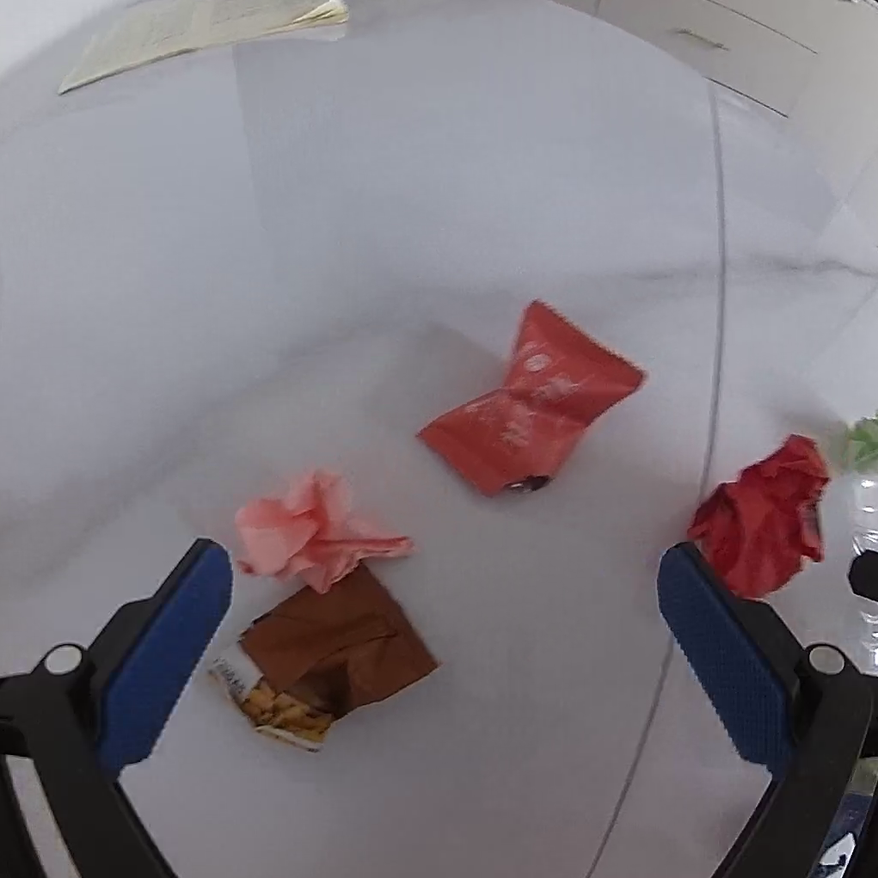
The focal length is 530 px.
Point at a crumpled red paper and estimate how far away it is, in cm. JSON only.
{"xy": [763, 525], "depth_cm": 15.8}
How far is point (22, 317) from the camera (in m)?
0.215
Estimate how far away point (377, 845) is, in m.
0.128
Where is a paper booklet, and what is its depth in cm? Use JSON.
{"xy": [204, 32], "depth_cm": 40.4}
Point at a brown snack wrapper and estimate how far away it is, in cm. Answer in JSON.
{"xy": [332, 647], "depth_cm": 14.9}
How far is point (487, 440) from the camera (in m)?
0.190
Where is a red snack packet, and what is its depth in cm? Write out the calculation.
Pixel: (530, 402)
Edges: (467, 483), (591, 338)
Size in the image = sqrt((591 - 467)^2 + (483 - 338)^2) = 191 px
True size ≈ 7.4 cm
Distance = focal length * true size / size in the image = 530 * 7.4 / 191 = 20.5 cm
